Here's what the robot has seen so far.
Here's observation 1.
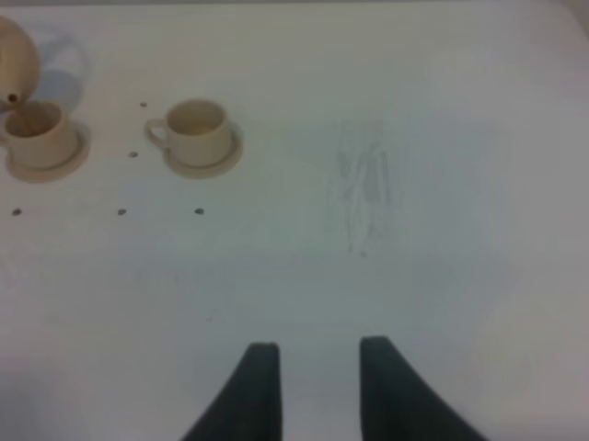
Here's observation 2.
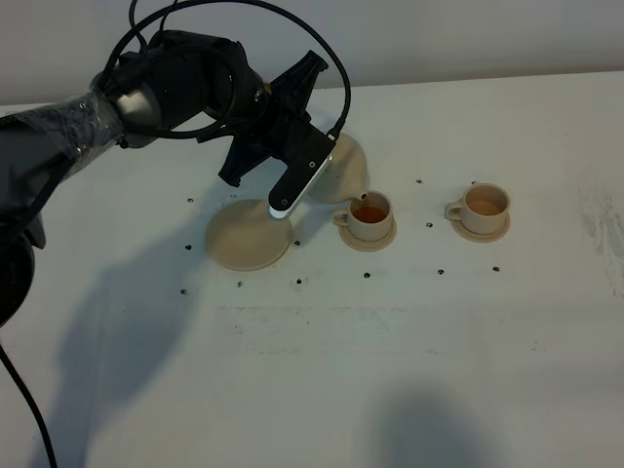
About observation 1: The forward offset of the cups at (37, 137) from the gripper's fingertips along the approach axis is 36.7 centimeters.
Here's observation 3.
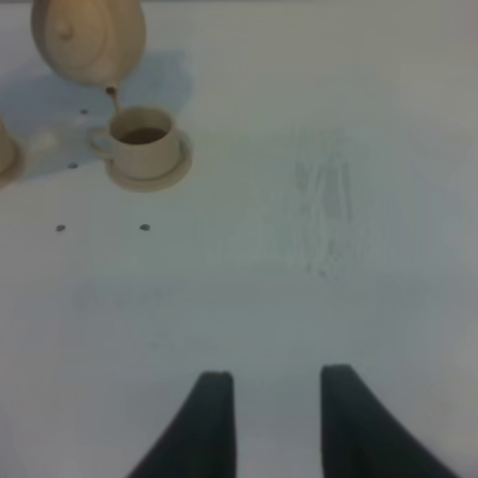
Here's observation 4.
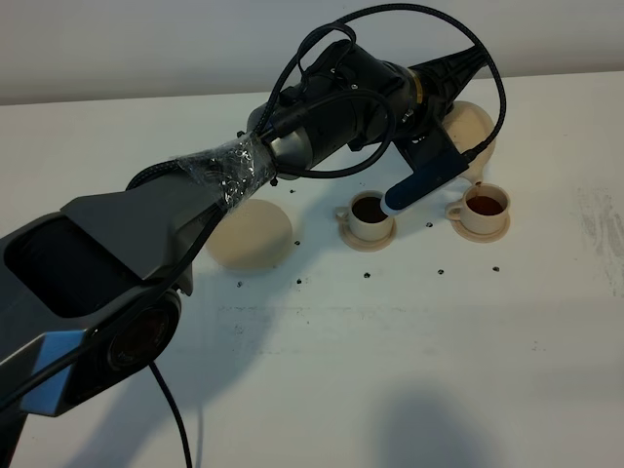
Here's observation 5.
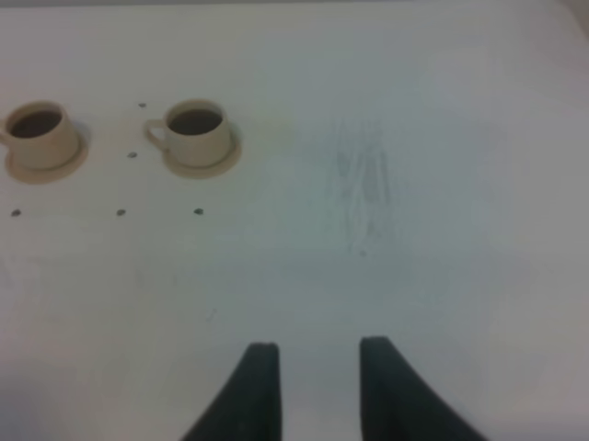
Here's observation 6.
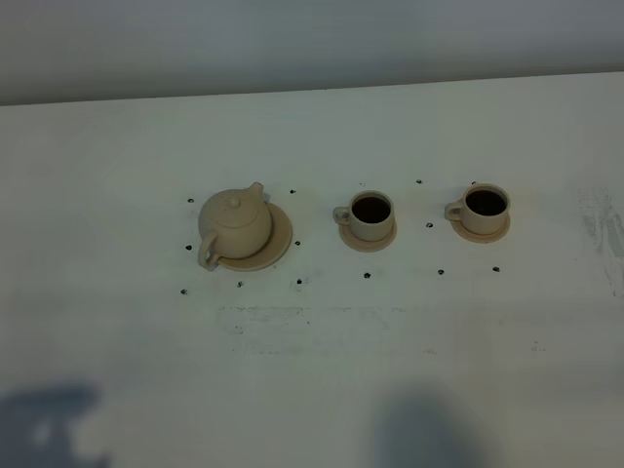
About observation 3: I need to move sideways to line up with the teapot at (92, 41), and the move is 11.4 centimeters left.
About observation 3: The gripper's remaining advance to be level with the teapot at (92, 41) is 35.2 centimeters.
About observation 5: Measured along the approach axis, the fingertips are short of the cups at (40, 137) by 36.8 centimeters.
